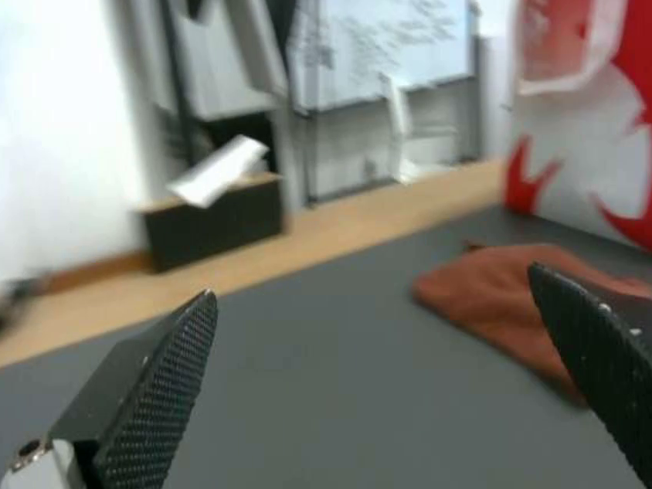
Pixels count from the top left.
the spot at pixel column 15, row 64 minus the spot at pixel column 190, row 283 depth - 6.1 in.
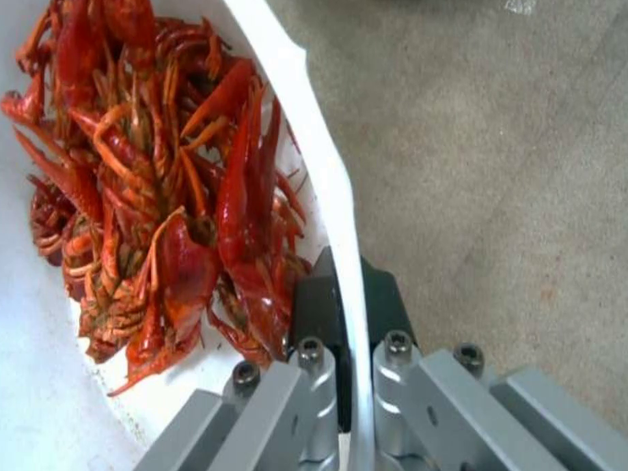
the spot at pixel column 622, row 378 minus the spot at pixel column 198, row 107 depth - 18.6 in.
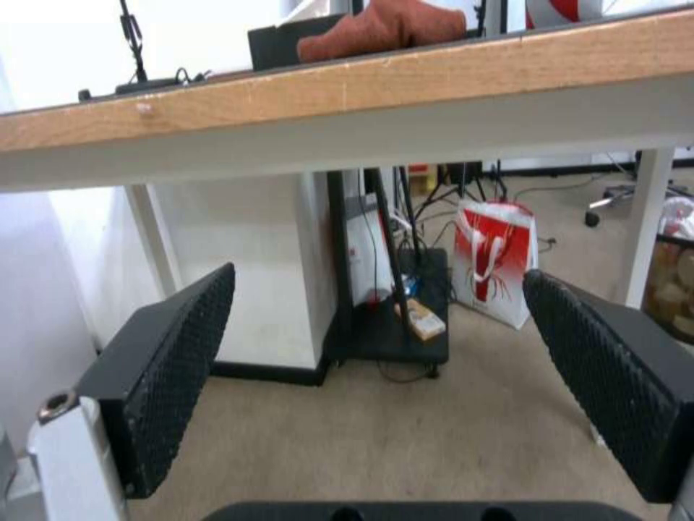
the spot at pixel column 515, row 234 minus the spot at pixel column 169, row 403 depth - 45.2 in.
